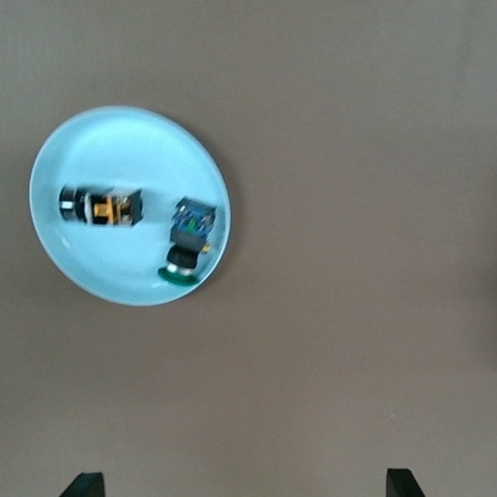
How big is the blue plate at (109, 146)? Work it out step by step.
Actual size ≈ 18.2 cm
Edges: (30, 206), (228, 206)
Size in the image = 228 - 30 = 198 px
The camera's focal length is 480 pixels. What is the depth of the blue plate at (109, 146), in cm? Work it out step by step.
Depth = focal length * actual size / size in the image = 480 * 18.2 / 198 = 44.1 cm
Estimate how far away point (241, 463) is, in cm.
57.9
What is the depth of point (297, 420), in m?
0.55
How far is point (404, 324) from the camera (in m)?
0.50
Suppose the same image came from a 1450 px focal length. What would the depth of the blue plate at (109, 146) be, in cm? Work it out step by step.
Depth = focal length * actual size / size in the image = 1450 * 18.2 / 198 = 133.3 cm
